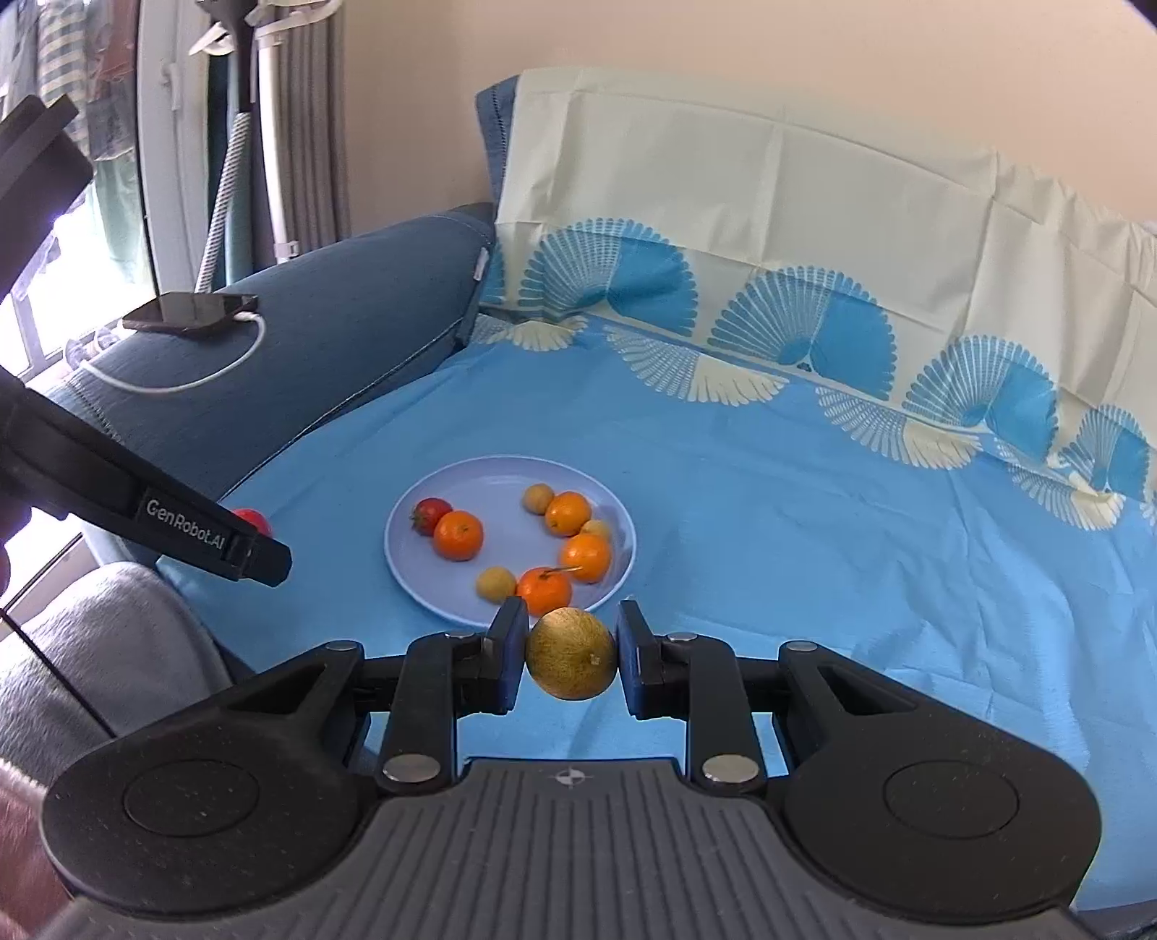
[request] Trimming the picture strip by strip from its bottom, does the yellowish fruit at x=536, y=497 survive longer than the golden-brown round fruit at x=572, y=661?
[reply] yes
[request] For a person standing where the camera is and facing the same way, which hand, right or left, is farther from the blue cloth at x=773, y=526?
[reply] left
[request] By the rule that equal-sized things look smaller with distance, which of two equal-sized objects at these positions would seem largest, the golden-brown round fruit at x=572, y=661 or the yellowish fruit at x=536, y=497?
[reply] the golden-brown round fruit
